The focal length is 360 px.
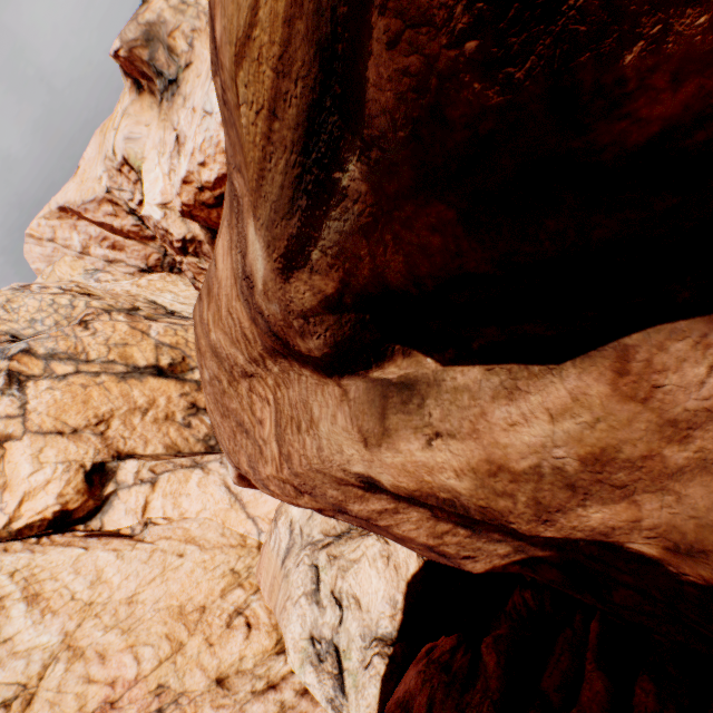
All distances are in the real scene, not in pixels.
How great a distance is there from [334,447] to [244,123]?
3.80 m

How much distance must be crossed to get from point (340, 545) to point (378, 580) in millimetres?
2175

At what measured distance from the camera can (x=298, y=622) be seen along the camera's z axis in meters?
13.7

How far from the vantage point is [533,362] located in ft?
10.1

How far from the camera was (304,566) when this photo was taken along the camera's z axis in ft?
48.7

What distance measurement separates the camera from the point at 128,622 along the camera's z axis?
15852mm

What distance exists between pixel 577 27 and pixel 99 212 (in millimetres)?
44315

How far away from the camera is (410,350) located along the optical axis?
3.98 m

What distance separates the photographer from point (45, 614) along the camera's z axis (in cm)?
1562

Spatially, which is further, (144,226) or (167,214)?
(144,226)

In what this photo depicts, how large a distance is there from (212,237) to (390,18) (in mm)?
31183

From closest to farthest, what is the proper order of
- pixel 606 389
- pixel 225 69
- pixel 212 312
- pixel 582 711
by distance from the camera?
pixel 606 389 < pixel 225 69 < pixel 212 312 < pixel 582 711

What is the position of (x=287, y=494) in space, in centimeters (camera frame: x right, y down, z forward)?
(-125, 252, 653)

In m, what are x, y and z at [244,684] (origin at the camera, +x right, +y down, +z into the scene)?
(-4.51, 13.22, 14.36)

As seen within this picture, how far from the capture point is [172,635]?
15516 millimetres

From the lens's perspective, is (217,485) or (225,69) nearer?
(225,69)

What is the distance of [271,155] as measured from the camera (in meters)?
3.00

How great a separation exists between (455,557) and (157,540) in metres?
18.7

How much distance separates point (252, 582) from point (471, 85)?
21.7m

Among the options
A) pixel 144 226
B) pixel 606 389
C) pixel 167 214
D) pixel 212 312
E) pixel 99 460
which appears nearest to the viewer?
pixel 606 389

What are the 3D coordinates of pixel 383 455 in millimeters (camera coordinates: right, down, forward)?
(328, 1185, 4285)

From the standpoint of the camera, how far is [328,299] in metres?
3.46

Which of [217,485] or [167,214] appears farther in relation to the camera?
[167,214]
